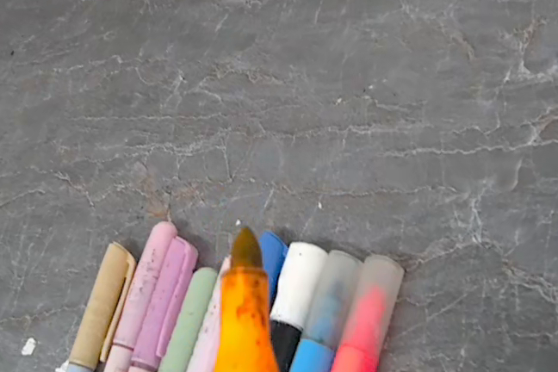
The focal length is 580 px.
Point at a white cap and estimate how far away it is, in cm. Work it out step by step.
Position in the image: (303, 264)
Opposite edges: (284, 322), (309, 243)
Size in the image = √((309 - 284)² + (322 - 243)²) = 83 px
True size ≈ 3.1 cm
Distance = focal length × true size / size in the image = 580 × 3.1 / 83 = 21.7 cm
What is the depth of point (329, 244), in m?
0.248
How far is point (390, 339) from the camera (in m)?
0.219
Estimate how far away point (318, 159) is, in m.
0.268
